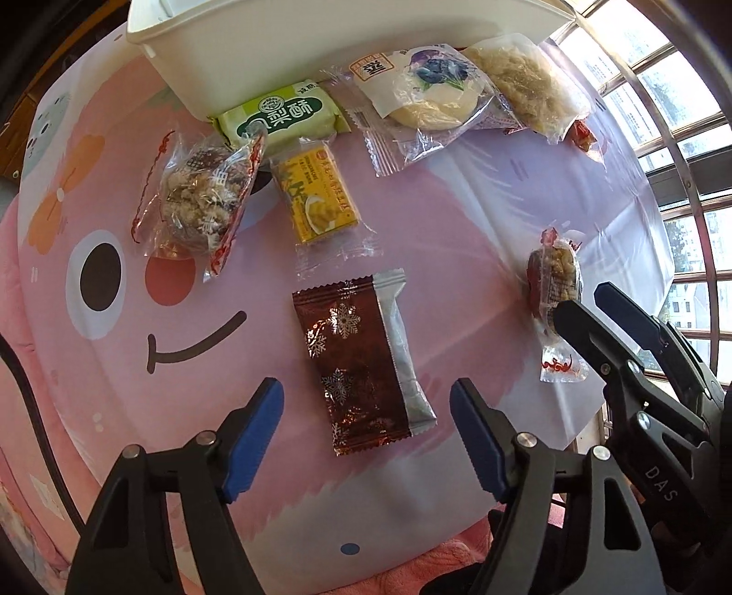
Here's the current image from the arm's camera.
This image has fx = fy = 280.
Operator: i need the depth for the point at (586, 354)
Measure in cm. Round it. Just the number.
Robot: 10
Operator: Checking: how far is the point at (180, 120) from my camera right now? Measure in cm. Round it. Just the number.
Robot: 12
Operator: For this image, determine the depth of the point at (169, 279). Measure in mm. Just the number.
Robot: 121
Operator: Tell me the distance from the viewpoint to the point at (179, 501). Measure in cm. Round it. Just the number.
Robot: 12
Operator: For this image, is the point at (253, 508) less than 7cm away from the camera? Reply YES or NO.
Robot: NO
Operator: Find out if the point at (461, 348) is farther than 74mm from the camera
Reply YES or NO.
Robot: YES
